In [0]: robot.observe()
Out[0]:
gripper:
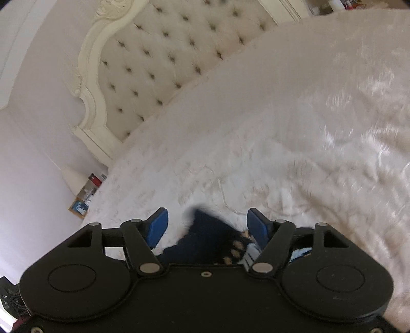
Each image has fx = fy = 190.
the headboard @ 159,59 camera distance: 0.889 m
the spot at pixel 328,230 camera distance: 0.080 m
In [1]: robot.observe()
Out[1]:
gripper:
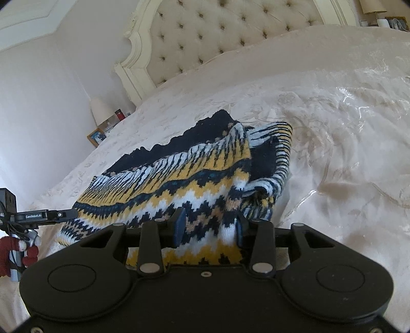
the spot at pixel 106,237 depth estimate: 0.080 m
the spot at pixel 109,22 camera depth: 0.961 m
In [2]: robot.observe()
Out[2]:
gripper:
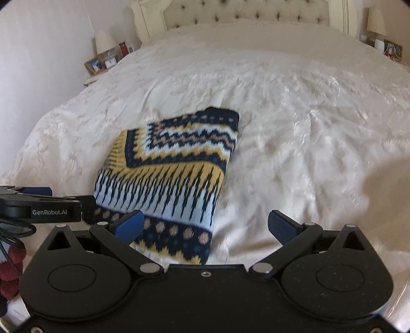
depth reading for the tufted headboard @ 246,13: 0.940 m
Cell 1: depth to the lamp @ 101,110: 1.327 m
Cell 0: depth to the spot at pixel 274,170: 0.261 m
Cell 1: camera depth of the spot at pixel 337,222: 0.102 m
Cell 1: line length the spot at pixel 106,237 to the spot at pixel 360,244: 0.138 m
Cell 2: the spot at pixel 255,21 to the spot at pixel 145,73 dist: 0.879 m
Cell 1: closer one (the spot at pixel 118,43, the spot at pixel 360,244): the spot at pixel 360,244
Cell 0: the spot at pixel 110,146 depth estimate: 1.078 m
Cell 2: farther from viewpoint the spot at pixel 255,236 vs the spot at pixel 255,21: the spot at pixel 255,21
